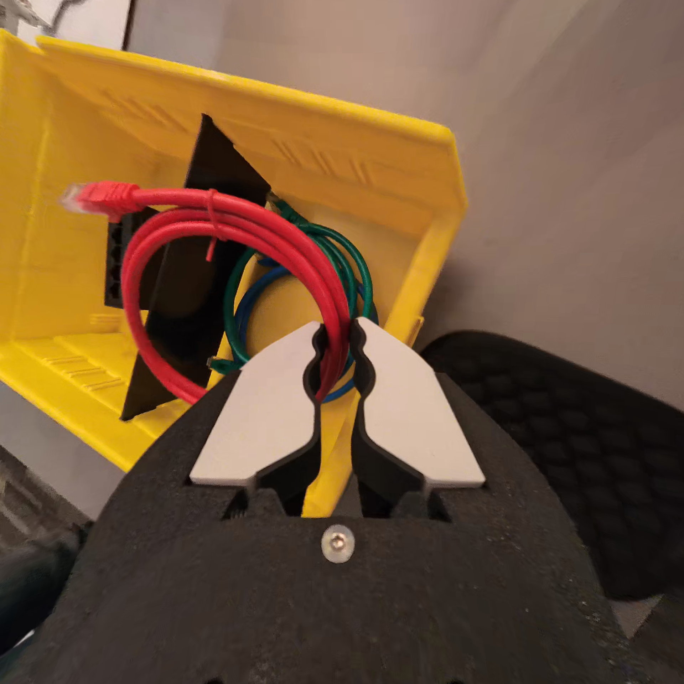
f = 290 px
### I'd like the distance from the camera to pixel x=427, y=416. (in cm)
Maybe 7.9 centimeters.

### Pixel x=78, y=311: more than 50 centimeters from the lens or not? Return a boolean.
False

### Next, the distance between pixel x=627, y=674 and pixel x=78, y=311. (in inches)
They're about 14.5 inches apart.

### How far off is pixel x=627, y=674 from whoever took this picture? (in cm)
Roughly 4.0 centimeters from the viewpoint.

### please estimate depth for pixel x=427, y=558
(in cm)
Estimated at 4.8 centimeters.

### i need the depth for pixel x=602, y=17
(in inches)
I'd estimate 6.5 inches.

